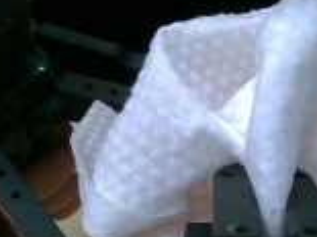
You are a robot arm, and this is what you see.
1. how far away is the white embossed paper wipe at pixel <262, 74> from pixel <9, 78>
My estimate is 10.8 centimetres.
2. how far away is pixel <264, 42> from pixel <234, 156>
My estimate is 2.6 centimetres.
3. how far away is pixel <158, 129> from pixel <133, 184>
My estimate is 1.4 centimetres.
4. how far away is pixel <92, 211> from pixel <130, 191>
My estimate is 1.2 centimetres.
5. What depth does the camera see the white embossed paper wipe at pixel <262, 74> at?
The depth is 9.4 centimetres.
